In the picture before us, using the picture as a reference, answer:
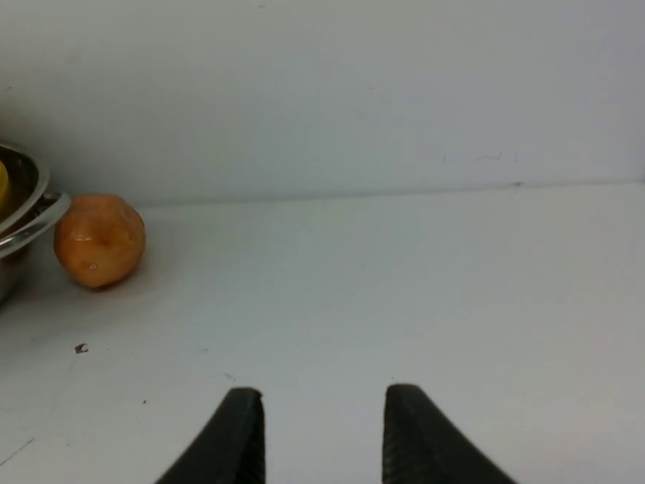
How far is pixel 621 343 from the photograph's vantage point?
380 millimetres

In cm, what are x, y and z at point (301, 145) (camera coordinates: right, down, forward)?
(-1.7, -7.9, 54.3)

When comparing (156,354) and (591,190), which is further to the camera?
(591,190)

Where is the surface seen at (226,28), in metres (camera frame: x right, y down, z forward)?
(-0.070, -0.156, 0.490)

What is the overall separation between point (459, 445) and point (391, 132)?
461 mm

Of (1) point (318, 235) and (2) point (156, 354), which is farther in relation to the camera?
(1) point (318, 235)

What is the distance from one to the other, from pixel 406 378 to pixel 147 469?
14.3cm

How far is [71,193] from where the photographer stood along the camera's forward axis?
572mm

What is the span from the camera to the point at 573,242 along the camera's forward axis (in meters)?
0.476

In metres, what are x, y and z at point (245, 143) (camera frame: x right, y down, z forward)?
(-0.063, -0.080, 0.543)

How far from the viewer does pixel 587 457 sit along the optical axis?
1.020 feet

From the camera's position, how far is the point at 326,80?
20.15 inches

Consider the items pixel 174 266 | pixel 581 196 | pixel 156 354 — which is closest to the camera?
pixel 156 354

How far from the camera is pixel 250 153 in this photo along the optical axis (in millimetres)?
547

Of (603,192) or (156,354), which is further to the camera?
(603,192)

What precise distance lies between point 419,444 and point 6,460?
0.298m

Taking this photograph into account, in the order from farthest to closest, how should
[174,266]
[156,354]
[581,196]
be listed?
[581,196] → [174,266] → [156,354]

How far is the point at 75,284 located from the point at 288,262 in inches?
5.89

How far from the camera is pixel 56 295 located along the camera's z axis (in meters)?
0.446

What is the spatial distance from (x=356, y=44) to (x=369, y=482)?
1.056 feet

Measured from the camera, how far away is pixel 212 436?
9.5cm

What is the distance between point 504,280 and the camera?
43.9 cm

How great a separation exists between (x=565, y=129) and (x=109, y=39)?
35.7 centimetres
